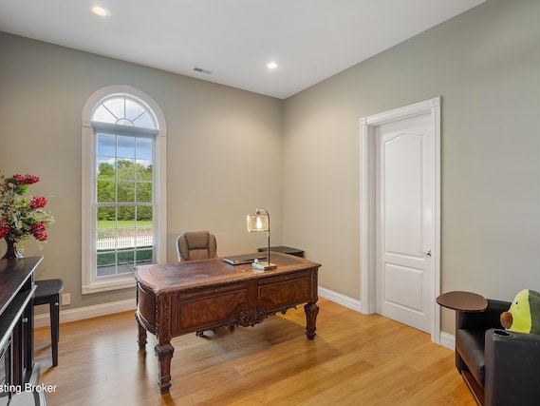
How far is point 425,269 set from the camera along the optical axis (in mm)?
3278

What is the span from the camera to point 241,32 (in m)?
3.08

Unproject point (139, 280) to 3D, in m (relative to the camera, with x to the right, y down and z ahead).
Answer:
(-1.06, 0.63, 2.31)

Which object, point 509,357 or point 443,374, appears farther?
point 443,374

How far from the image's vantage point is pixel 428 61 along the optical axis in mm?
3126

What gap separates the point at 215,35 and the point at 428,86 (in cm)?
232

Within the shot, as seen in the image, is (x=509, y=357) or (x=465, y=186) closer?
(x=509, y=357)

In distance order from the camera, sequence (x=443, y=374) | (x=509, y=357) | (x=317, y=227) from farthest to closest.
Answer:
(x=317, y=227) → (x=443, y=374) → (x=509, y=357)

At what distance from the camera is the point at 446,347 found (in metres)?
2.93

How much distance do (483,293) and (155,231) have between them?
3.72 meters

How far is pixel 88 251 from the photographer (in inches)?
134

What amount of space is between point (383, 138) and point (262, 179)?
1993 millimetres

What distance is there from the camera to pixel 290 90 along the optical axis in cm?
476

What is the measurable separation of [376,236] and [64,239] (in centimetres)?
380

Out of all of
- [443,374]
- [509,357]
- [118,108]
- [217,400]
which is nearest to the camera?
[509,357]

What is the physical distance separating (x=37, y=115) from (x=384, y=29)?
3.89m

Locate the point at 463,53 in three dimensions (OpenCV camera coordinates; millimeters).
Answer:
(1830, -1414, 2853)

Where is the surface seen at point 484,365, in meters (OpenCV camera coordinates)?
(1.33, 1.01, 1.88)

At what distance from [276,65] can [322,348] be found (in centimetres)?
339

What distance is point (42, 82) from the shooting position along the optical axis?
3161 millimetres

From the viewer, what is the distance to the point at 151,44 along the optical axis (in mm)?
3254

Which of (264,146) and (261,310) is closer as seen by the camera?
(261,310)

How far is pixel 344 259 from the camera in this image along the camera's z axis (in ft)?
13.4
